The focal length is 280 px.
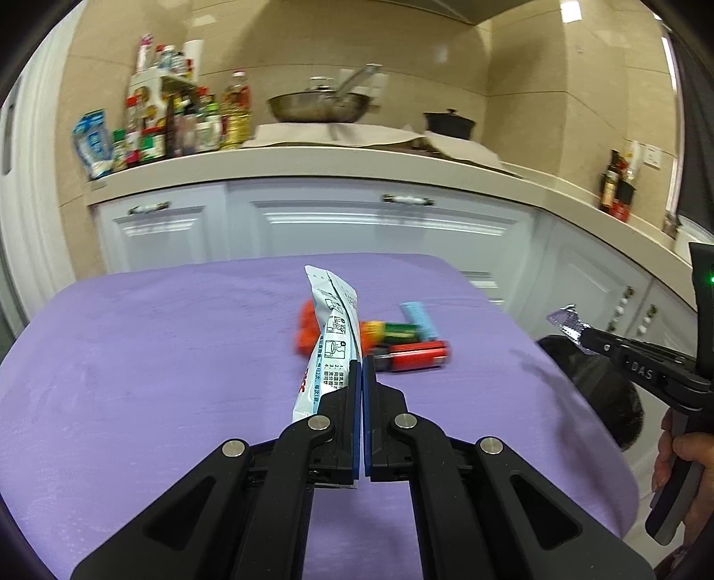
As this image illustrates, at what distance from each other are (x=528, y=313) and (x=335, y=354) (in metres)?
0.785

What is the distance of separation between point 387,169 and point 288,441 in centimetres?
54.3

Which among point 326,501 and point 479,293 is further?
point 479,293

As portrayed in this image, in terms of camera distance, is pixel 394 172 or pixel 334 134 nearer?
pixel 394 172

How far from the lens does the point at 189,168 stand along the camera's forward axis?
0.432m

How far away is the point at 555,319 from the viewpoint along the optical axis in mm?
209

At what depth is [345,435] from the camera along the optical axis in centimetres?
7.6

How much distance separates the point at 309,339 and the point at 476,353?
0.169 meters

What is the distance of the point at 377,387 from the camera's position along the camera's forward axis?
0.326 ft

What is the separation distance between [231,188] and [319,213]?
20.0 centimetres

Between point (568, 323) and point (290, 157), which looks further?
point (290, 157)

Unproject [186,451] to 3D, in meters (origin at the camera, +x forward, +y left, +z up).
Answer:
(0.145, 0.125, -0.109)

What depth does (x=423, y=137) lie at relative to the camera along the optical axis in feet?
1.737

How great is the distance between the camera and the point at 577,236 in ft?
1.678

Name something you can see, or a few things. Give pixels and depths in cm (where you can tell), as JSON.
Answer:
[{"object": "purple quilted table cover", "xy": [133, 357], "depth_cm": 20.5}, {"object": "ceiling strip lamp", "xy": [567, 10]}, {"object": "kitchen counter", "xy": [285, 159], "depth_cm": 46.8}, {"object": "cluttered spice rack", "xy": [164, 116], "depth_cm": 43.0}, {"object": "steel wok", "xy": [318, 106], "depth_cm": 57.2}, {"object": "black lidded pot", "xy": [448, 123], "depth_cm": 70.0}]

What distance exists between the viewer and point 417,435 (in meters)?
0.071

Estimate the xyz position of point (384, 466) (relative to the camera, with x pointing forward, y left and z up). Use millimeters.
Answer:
(64, -6, -45)

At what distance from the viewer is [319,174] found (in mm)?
498
